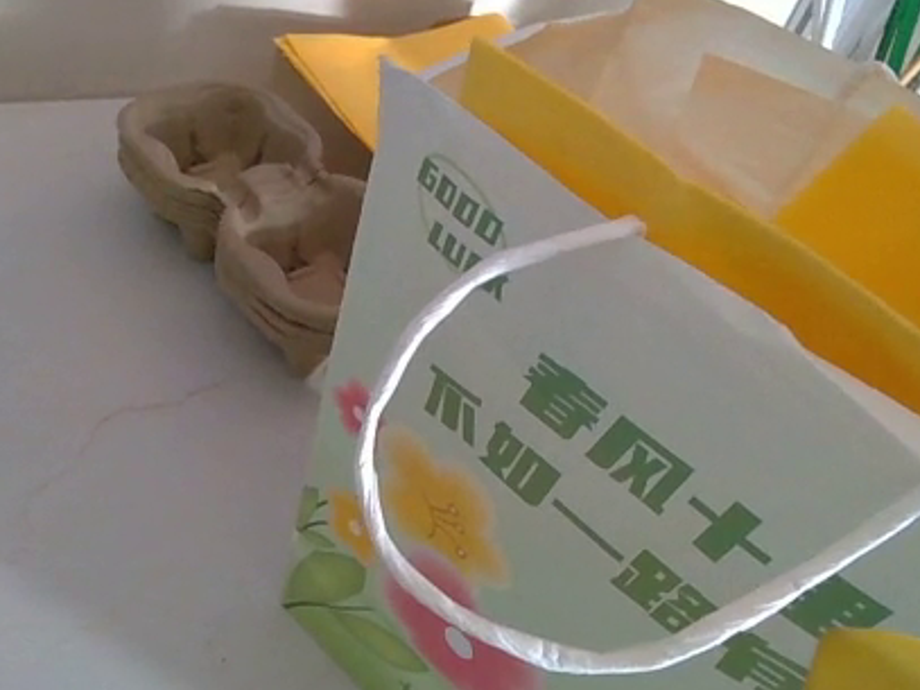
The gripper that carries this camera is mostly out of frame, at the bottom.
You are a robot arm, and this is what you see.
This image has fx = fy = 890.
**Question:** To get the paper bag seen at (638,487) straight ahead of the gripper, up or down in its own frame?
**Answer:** down

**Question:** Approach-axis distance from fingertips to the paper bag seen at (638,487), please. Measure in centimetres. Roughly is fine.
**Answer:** 10 cm

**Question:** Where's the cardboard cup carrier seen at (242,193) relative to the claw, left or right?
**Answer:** left

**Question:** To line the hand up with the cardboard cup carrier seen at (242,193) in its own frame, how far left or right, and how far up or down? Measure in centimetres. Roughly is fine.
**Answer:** left 6 cm, then down 6 cm

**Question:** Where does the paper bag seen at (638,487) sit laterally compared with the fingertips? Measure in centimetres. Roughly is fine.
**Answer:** right 6 cm

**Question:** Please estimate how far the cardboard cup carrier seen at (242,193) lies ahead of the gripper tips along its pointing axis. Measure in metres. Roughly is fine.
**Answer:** 0.40 m

